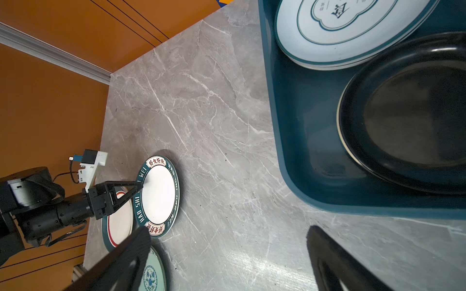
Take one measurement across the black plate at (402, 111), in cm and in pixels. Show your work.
Real size ≈ 14.1 cm
Edge pixels: (401, 43), (401, 185)
Apparent size = 185 - 43 = 142 px
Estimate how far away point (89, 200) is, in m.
0.349
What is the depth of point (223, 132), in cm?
33.8
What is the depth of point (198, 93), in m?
0.392
